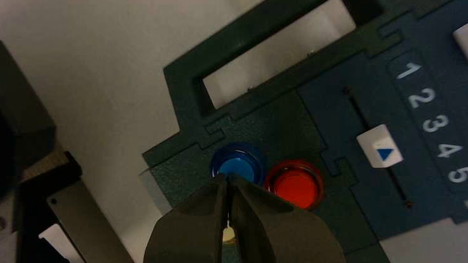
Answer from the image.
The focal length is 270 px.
What's the distance from my viewpoint to the blue button near (237,163)? (Unit: mm) A rough figure will do. Don't use digits.
One hundred fifty-one millimetres.
Hey, how wide's the white slider? (Unit: mm) A rough figure will do. Don't use digits.
Fourteen millimetres.
